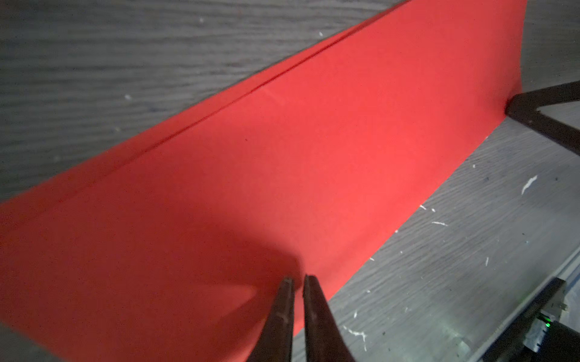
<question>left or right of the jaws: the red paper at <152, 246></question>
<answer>left</answer>
